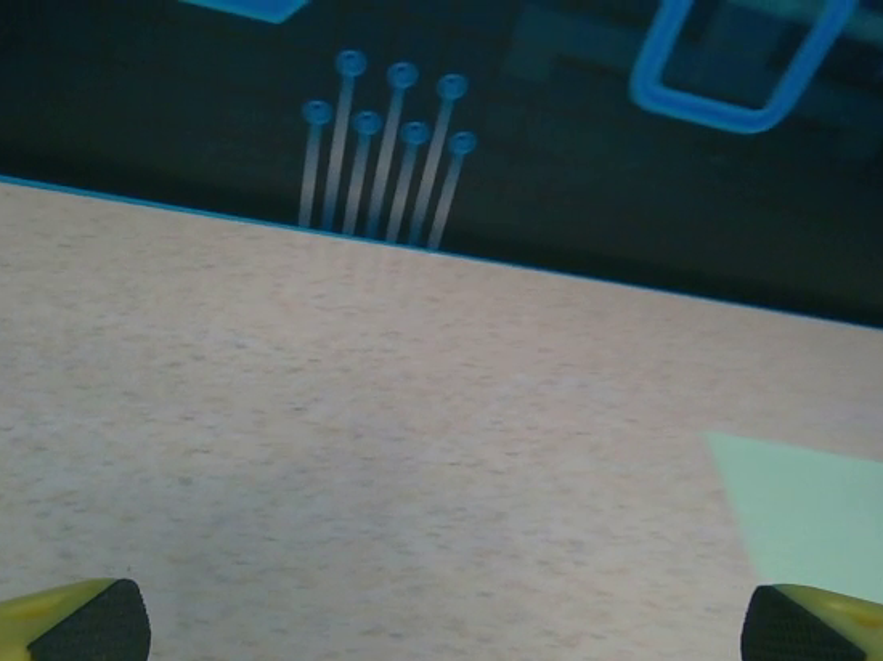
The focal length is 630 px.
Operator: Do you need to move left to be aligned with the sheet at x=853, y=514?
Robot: No.
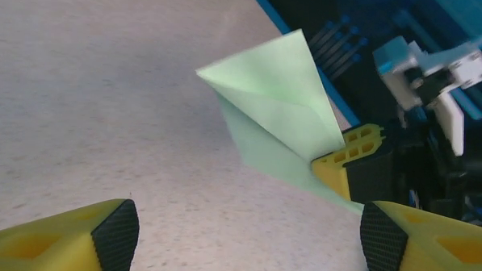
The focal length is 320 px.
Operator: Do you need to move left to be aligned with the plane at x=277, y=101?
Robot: No.
